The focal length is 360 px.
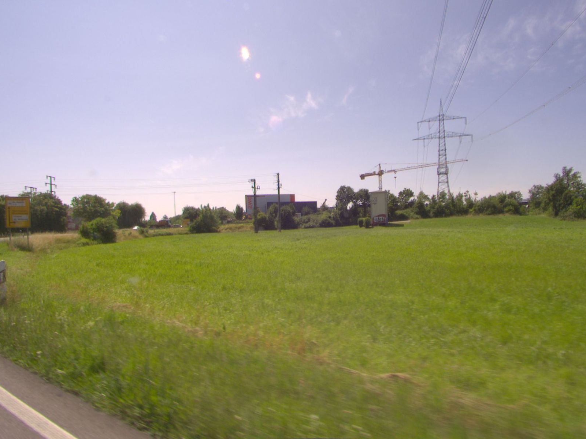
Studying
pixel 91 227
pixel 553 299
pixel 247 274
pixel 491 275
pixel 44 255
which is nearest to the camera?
pixel 553 299

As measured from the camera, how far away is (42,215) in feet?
256

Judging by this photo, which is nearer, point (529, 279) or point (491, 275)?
point (529, 279)

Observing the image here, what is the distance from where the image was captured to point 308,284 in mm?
13921

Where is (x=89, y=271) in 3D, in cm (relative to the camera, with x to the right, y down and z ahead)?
(-1095, 275, 2011)

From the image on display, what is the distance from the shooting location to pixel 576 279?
12.3m

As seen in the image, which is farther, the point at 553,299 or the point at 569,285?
the point at 569,285

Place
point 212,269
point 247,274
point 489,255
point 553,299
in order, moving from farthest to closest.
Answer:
point 489,255
point 212,269
point 247,274
point 553,299

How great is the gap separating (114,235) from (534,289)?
7020 cm

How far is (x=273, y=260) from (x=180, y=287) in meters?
9.56

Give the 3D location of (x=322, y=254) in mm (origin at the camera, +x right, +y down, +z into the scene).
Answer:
(2288, 2551, 27569)

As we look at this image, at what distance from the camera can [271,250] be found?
104 ft

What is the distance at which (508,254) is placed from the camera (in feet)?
70.8

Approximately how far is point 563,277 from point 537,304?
19.1ft

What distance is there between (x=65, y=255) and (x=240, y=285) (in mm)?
27045

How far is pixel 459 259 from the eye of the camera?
66.5 ft

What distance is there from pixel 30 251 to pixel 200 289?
2705 cm

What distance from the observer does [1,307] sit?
7022 millimetres

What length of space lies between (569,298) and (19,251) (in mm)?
37491

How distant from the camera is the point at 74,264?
25.0 m

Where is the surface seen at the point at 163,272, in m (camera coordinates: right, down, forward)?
(-6.58, 2.61, 18.69)

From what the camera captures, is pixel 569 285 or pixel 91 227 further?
pixel 91 227

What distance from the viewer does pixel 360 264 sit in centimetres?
1975
